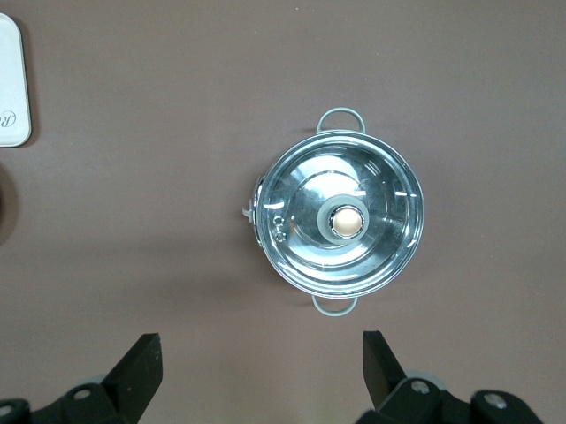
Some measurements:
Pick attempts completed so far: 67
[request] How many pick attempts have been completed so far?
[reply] 67 pick attempts
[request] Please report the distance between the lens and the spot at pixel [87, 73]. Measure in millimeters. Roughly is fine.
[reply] 595mm
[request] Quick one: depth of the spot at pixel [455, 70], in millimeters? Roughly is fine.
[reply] 608mm
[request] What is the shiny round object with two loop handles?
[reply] It is a metal pot with a lid on it.
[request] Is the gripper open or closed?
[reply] Open
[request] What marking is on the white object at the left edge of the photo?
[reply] A small round logo
